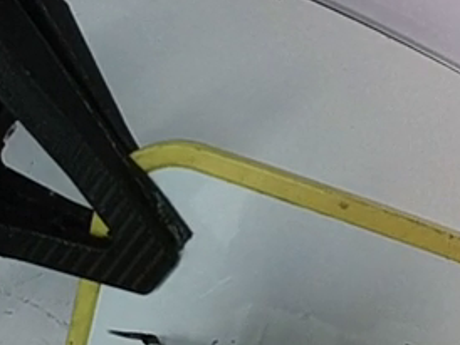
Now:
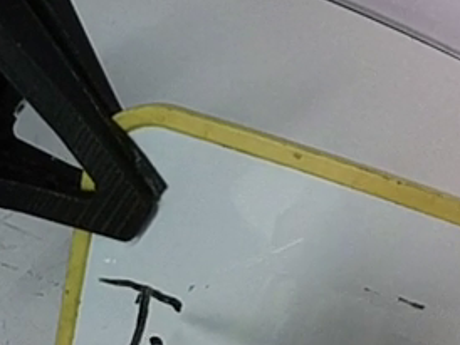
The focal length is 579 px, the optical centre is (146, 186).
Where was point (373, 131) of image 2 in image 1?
[351, 135]
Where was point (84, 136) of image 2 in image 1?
[102, 180]
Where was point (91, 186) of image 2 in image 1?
[103, 232]
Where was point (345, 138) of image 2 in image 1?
[323, 142]
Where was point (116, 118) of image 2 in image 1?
[135, 156]
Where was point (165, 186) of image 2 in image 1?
[190, 234]
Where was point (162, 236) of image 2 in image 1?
[178, 290]
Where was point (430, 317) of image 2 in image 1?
out of view
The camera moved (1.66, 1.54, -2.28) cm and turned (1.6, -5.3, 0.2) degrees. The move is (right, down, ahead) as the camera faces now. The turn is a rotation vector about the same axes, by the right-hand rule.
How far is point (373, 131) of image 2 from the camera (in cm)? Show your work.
Same point in image 1: (351, 135)
Lens distortion: too large to triangulate
Depth ≈ 42.3 cm
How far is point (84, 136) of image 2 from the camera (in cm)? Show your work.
Same point in image 1: (102, 180)
Lens distortion: small
Without the rotation = (102, 180) rotated by (-1.6, 5.3, -0.2) degrees = (156, 196)
Parallax in x = 156 - 84 = 72 px
Pixels from centre = 156 - 146 = 10 px
Depth = (focal length × move right - pixels from centre × move ahead) / parallax = (579 × 1.66 - 10 × (-2.28)) / 72 = (961.14 - (-22.8)) / 72 = 983.94 / 72 = 13.7 cm
